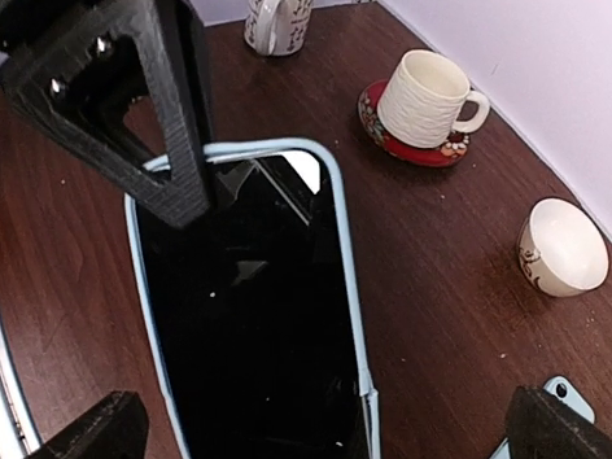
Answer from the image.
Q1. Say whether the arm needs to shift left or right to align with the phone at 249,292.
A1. Left

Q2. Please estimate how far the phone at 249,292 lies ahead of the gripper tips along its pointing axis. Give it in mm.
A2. About 57 millimetres

